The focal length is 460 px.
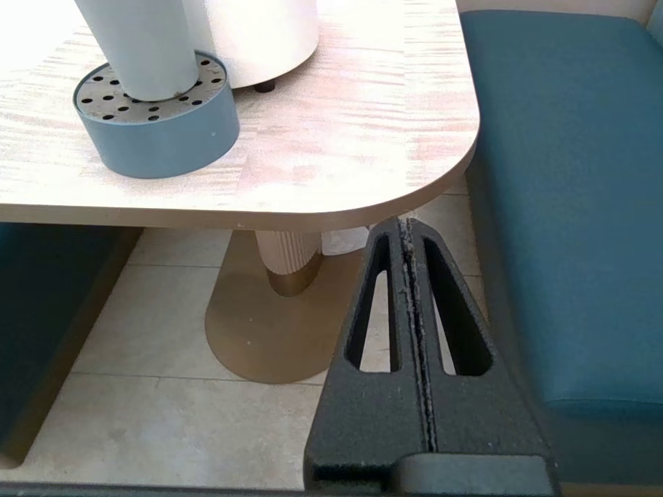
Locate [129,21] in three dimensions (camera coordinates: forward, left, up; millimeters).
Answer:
(327, 138, 156)

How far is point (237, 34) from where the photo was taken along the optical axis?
41.4cm

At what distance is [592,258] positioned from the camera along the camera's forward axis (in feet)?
2.168

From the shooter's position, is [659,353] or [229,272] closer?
[659,353]

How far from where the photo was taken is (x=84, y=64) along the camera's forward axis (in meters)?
0.522

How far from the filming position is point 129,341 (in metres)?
1.147

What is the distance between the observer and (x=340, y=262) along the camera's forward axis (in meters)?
1.251

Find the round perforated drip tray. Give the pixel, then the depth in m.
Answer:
(161,130), 0.351 m

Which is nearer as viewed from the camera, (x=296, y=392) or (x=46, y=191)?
(x=46, y=191)

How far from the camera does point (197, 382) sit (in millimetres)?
1059

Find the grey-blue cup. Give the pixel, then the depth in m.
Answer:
(140, 44), 0.341 m

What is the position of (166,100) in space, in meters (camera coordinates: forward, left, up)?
(0.371, 0.129, 0.115)

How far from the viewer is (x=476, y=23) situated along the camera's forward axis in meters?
1.222

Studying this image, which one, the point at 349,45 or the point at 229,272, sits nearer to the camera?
the point at 349,45

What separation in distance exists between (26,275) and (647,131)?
1.215m

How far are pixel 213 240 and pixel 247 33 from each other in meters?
0.987

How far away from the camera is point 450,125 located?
400 mm

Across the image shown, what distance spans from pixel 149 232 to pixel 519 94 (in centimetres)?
106.2

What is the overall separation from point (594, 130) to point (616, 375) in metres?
0.532
